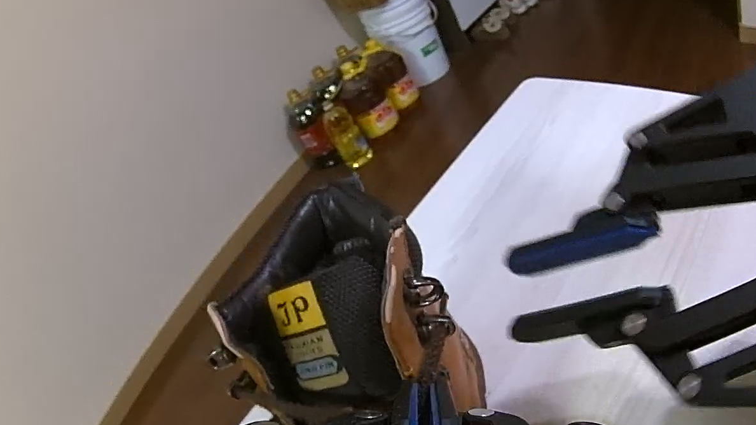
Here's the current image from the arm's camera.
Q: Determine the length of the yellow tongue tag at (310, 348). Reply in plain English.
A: The span of the yellow tongue tag at (310, 348) along its longest direction is 4.1 cm.
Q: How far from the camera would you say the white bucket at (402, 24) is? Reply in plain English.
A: Relative to the camera, the white bucket at (402, 24) sits at a depth of 196.5 cm.
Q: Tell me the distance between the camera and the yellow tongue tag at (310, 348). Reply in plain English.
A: The camera depth at the yellow tongue tag at (310, 348) is 17.3 cm.
